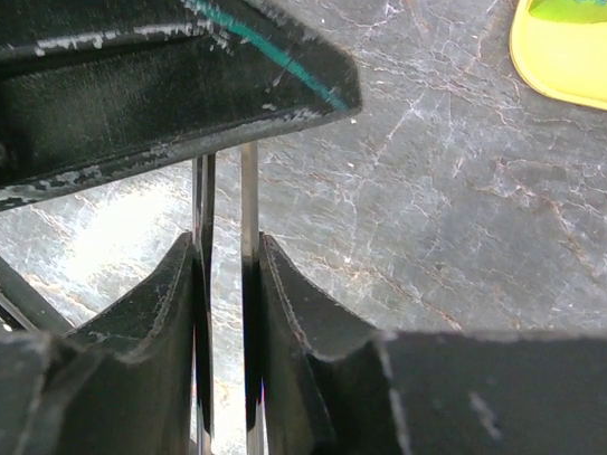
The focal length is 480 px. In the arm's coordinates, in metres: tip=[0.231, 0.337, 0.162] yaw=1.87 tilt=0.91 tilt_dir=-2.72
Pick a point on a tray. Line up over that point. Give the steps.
Tray: pixel (566, 53)
Going straight down, the gripper lands at: (267, 219)
Error right in the picture ≈ 0.167 m
Error up in the picture ≈ 0.093 m
Picture right, in the arm's axes = (cos(yaw), sin(yaw)) = (cos(1.87), sin(1.87)) = (-0.295, 0.956)
Picture up, in the arm's axes = (-sin(yaw), cos(yaw)) = (-0.956, -0.295)
Move = error right × picture right + error up × picture up = 0.167 × (-0.295, 0.956) + 0.093 × (-0.956, -0.295) = (-0.138, 0.132) m
Goal = tip + move = (0.231, 0.337) + (-0.138, 0.132) = (0.093, 0.469) m
Distance to move = √((-0.138)² + 0.132²) = 0.191 m
Lined up already (within 0.02 m)? 0.191 ≥ 0.02, so no
